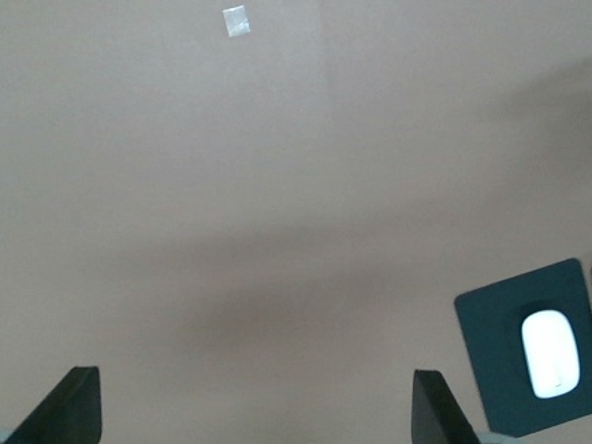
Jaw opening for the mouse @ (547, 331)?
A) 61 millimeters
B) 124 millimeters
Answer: A) 61 millimeters
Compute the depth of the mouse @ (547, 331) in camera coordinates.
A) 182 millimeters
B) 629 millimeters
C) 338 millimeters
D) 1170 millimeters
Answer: B) 629 millimeters
